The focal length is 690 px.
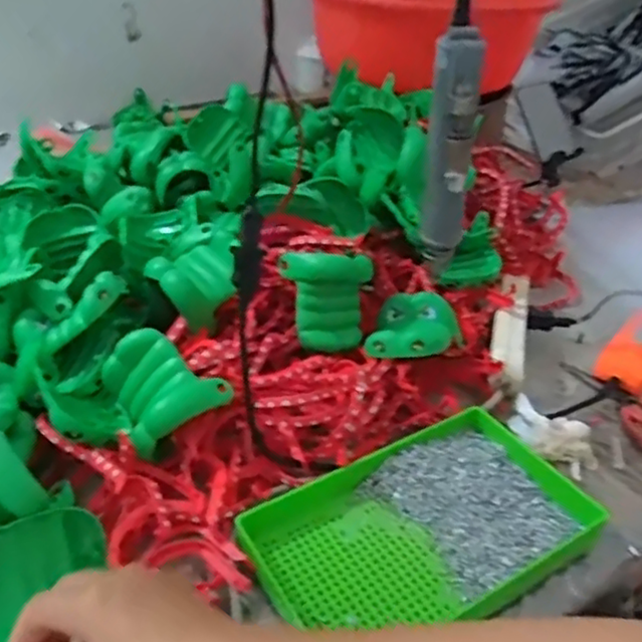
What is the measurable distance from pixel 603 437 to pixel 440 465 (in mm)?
175

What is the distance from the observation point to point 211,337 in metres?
0.652

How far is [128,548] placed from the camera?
1.708ft

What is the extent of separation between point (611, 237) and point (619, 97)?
3.350ft

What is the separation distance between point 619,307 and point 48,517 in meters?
0.608

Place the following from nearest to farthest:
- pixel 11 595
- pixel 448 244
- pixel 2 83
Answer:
pixel 11 595 < pixel 448 244 < pixel 2 83

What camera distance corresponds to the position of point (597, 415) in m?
0.669

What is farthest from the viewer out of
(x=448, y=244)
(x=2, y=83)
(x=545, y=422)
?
(x=2, y=83)

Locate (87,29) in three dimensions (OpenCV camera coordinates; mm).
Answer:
(-461, -576, 1357)

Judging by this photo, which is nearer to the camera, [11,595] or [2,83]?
[11,595]

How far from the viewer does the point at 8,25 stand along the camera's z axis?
51.17 inches

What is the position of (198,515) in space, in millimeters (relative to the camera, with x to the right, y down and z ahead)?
(-92, 146, 525)

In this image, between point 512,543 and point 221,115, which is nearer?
point 512,543

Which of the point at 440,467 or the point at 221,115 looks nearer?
the point at 440,467

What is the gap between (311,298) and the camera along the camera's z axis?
65.4 centimetres

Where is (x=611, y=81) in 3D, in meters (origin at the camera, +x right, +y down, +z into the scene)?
(0.742, -0.611, 1.744)

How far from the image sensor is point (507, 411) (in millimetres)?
665

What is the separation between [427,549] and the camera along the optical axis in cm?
52.8

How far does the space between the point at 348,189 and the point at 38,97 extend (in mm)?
888

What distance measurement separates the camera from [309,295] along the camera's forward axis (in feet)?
2.143

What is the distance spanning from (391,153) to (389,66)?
275 millimetres

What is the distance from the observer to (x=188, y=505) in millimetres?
530

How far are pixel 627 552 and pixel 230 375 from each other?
0.347 metres
